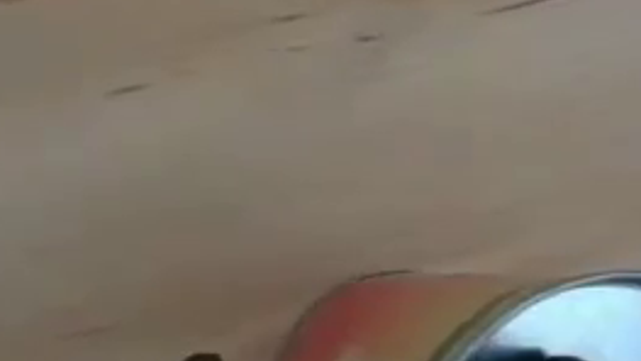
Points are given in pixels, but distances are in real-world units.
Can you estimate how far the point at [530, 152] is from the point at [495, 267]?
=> 1.2 in
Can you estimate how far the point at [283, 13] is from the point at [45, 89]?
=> 2.3 in
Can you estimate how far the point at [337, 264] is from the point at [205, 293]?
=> 1.3 in
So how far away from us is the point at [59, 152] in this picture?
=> 7.2 in
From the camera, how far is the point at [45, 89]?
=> 7.2 in
